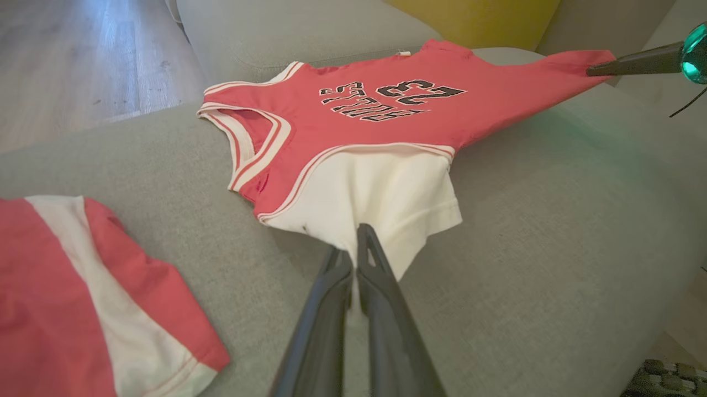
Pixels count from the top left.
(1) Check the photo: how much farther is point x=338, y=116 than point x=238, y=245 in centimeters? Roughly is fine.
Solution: 8
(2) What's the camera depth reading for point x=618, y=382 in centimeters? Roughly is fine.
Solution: 18
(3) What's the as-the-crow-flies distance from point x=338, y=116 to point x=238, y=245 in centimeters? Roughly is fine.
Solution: 16
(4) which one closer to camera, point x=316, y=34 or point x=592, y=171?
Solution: point x=592, y=171
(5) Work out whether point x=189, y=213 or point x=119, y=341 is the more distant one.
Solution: point x=189, y=213
